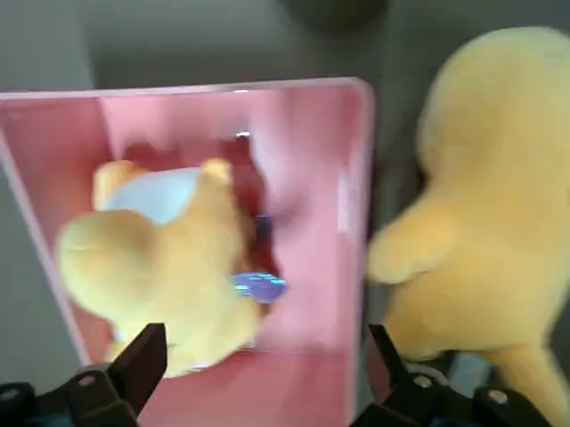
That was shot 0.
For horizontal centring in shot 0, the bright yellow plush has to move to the right.
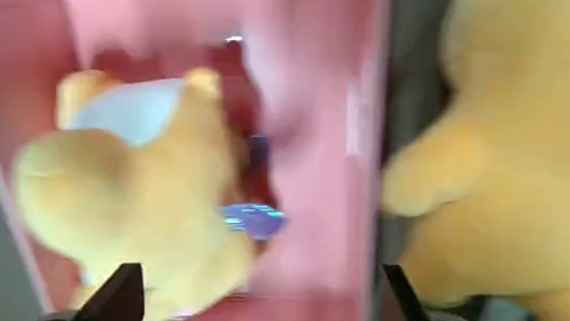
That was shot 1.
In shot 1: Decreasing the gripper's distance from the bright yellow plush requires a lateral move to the left.
